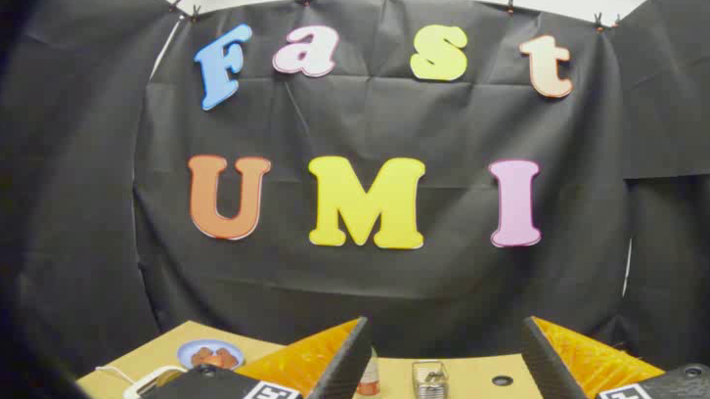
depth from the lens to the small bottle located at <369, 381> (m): 0.554
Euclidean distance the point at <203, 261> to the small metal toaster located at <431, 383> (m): 0.845
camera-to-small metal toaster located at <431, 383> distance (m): 0.571
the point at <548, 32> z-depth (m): 0.836
